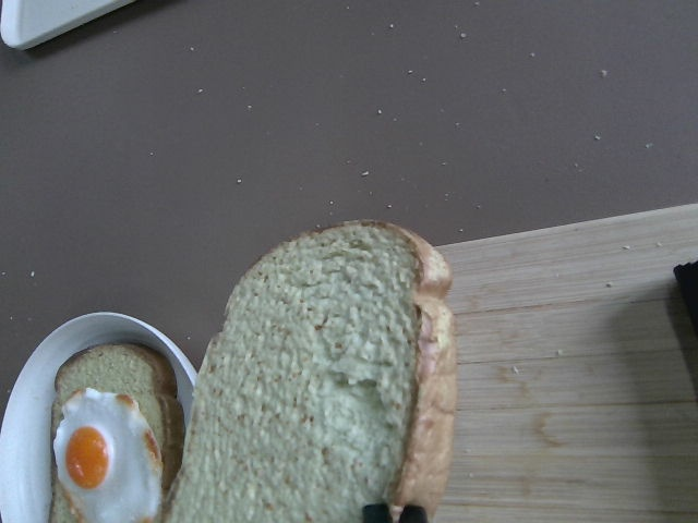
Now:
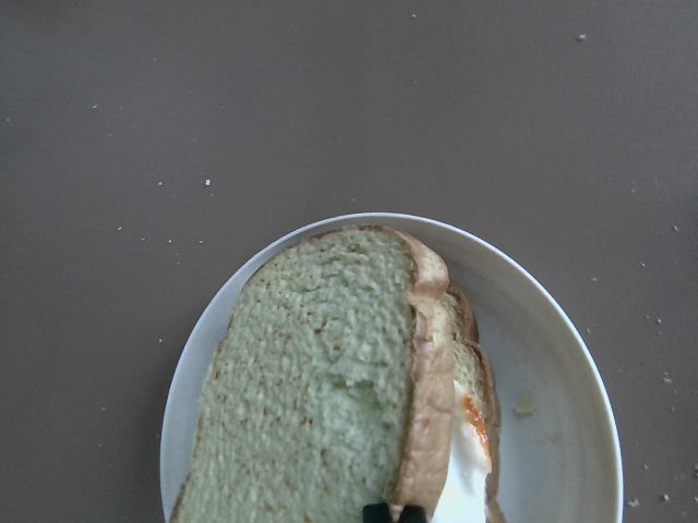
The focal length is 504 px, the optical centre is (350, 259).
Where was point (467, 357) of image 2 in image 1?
[153, 406]
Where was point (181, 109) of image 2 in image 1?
[16, 214]
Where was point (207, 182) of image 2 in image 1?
[33, 273]
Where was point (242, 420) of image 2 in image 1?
moved
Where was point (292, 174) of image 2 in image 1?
[83, 270]
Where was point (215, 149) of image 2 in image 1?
[37, 248]
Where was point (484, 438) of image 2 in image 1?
[156, 455]
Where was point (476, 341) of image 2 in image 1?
[169, 392]
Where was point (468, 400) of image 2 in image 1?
[146, 433]
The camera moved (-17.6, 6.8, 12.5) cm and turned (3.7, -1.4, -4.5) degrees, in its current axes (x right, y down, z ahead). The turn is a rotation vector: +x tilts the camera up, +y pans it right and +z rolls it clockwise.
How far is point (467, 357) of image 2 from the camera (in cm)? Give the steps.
Same point in image 1: (153, 406)
Lens distortion: small
Without the rotation = (153, 406) rotated by (-3.7, 1.4, 4.5) degrees = (151, 425)
Parallax in x = 151 - 467 = -316 px
Pixels from centre = 151 - 350 = -199 px
Depth = (focal length * move right - pixels from centre * move ahead) / parallax = (504 * (-17.6) - (-199) * 12.5) / (-316) = (-8870.4 - (-2487.5)) / (-316) = -6382.9 / (-316) = 20.2 cm
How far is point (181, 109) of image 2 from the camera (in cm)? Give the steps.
Same point in image 1: (16, 214)
Lens distortion: small
Without the rotation = (16, 214) rotated by (-3.7, 1.4, 4.5) degrees = (38, 222)
Parallax in x = 38 - 181 = -143 px
Pixels from centre = 38 - 350 = -312 px
Depth = (focal length * move right - pixels from centre * move ahead) / parallax = (504 * (-17.6) - (-312) * 12.5) / (-143) = (-8870.4 - (-3900)) / (-143) = -4970.4 / (-143) = 34.8 cm
